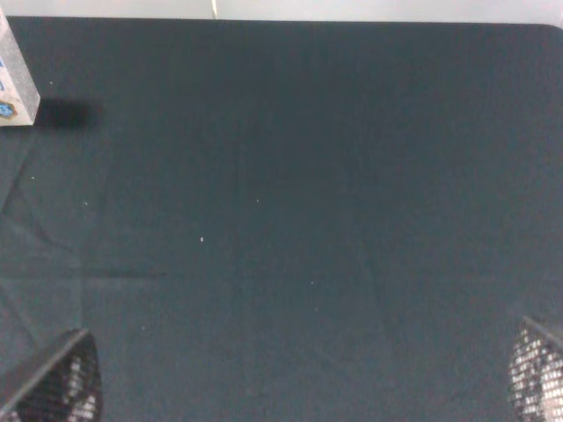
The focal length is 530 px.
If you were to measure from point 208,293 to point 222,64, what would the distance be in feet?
0.965

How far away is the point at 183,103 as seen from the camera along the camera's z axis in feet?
1.823

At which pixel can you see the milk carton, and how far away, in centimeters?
(13, 88), 49.4 centimeters

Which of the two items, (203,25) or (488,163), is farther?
(203,25)

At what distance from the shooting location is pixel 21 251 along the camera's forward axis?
434 mm

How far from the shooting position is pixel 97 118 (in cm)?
53.7

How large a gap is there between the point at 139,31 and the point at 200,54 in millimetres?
88

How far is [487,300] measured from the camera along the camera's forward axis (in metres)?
0.414

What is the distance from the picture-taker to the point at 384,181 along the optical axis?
0.490 meters

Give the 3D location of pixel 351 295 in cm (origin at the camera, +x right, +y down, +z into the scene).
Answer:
(5.3, 6.5, 41.3)

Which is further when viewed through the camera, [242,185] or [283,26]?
[283,26]

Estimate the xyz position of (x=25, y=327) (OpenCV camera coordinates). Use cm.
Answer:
(-18.6, 8.4, 39.2)

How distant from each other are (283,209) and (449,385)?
0.191m

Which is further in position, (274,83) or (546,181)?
(274,83)

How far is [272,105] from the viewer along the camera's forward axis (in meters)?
0.555

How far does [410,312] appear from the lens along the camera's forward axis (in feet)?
1.330

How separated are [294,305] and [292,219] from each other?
0.084 m

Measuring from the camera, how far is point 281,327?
1.298ft
